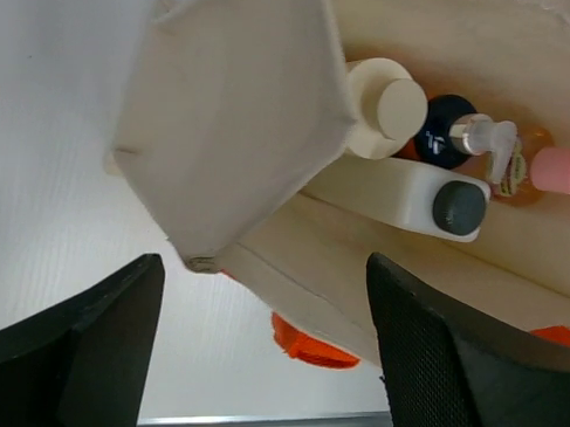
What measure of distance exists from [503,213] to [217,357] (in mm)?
291

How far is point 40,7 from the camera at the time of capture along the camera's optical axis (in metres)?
0.324

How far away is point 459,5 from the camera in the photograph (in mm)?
229

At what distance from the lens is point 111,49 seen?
35.1 cm

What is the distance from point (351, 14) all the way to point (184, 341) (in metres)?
0.321

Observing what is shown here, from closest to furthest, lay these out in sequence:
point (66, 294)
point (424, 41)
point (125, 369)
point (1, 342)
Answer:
point (1, 342)
point (125, 369)
point (424, 41)
point (66, 294)

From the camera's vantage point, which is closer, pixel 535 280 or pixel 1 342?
pixel 1 342

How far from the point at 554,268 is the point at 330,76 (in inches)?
10.05

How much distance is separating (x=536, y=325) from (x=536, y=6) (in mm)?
199

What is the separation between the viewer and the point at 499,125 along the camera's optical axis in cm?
30.0

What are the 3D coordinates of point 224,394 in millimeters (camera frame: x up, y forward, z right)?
(-184, 463, -62)

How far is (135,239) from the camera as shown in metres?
0.390

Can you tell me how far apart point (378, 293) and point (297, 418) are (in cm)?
42.4

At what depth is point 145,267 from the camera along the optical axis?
0.415 feet

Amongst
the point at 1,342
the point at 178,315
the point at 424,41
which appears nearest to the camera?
the point at 1,342

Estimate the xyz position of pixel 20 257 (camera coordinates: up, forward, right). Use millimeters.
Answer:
(-36, 354, -213)

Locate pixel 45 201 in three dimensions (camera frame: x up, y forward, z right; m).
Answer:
(0.009, 0.353, -0.192)

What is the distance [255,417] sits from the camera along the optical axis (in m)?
0.485

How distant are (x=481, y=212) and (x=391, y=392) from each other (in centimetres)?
21.7

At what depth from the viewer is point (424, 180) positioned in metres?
0.304

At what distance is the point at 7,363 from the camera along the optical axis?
0.061 meters

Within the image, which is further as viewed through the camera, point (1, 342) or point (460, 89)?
point (460, 89)

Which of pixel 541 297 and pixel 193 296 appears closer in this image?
pixel 541 297
